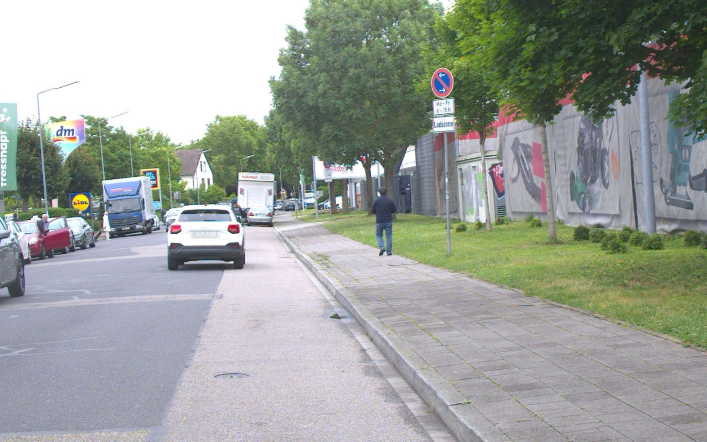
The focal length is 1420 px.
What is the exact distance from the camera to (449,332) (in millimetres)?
14620

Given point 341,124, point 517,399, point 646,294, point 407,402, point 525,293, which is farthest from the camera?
point 341,124

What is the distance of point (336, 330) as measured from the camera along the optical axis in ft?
56.2

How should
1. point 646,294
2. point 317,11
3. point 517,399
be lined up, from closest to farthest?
point 517,399, point 646,294, point 317,11

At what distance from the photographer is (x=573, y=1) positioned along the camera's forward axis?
17887 millimetres

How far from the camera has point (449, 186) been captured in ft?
222

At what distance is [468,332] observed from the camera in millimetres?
14402

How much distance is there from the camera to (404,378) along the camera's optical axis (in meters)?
12.4

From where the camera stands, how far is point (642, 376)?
33.4ft

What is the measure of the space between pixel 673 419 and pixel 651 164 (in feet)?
78.7

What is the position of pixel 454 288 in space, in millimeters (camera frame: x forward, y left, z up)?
(20642, -1463, -972)

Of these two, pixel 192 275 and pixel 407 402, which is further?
pixel 192 275

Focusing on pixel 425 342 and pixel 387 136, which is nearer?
pixel 425 342

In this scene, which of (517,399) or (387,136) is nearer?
(517,399)

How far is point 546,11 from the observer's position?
1833 cm

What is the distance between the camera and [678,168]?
29444 millimetres

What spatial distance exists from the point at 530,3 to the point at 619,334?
21.4 feet

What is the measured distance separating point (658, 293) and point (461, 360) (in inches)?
181

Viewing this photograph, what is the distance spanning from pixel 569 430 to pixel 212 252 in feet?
80.8

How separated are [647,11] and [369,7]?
44723mm

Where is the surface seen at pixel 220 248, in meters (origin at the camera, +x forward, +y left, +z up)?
(32.61, 3.03, -0.62)

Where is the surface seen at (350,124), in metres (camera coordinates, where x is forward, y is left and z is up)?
(60.51, 0.15, 4.08)

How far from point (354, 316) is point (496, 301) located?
1.90 meters
